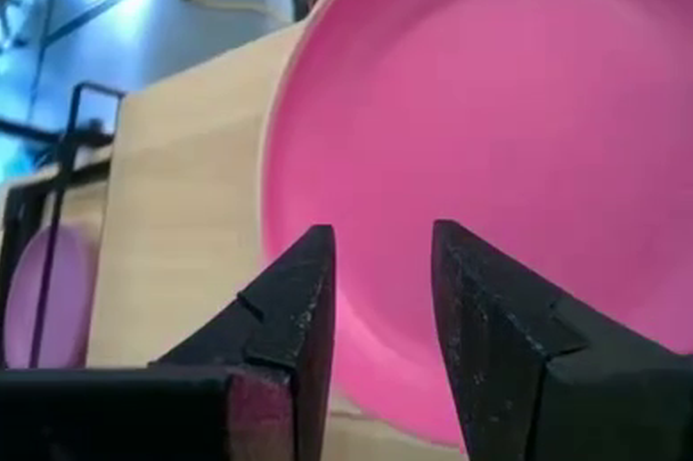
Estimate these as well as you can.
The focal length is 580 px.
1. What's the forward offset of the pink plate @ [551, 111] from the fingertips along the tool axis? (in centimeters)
I'd say 10.9 cm.
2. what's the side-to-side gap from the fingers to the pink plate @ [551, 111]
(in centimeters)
I'd say 7.1 cm to the right.
